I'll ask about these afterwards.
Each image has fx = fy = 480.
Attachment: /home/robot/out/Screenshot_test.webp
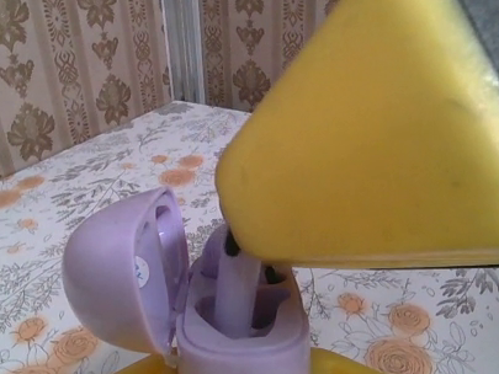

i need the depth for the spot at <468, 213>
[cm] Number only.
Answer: 4.5
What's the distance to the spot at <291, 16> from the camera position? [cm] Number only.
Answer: 67.4
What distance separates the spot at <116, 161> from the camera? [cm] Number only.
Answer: 55.7
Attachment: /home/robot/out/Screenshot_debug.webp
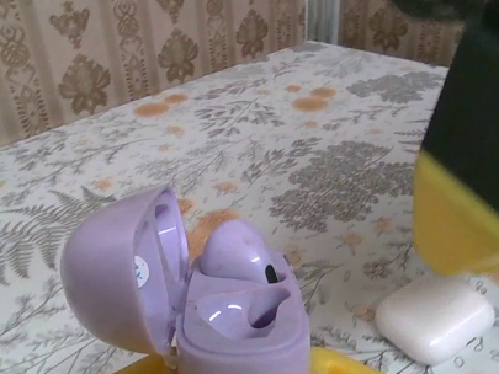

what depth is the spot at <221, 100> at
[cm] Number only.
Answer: 57.3
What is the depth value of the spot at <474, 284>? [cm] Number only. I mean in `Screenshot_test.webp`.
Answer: 35.1
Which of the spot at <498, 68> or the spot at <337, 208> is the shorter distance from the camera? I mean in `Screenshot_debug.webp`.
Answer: spot at <498, 68>
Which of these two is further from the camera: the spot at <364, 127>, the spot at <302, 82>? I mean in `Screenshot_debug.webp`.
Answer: spot at <302, 82>
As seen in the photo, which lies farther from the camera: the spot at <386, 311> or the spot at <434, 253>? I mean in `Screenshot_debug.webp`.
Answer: spot at <386, 311>
